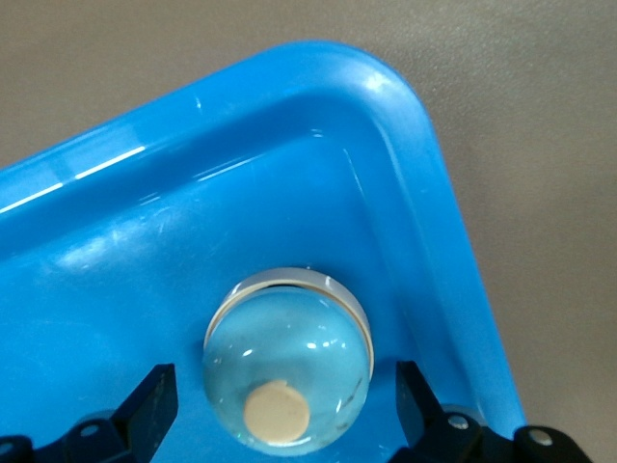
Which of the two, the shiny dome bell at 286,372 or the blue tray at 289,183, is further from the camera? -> the blue tray
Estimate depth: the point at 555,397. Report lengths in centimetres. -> 15.4 cm
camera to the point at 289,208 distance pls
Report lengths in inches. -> 5.5 in
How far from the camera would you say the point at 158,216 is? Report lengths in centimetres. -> 14.4 cm
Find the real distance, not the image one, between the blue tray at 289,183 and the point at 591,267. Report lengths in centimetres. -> 12.0 cm
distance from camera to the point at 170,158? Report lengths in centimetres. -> 11.8 cm
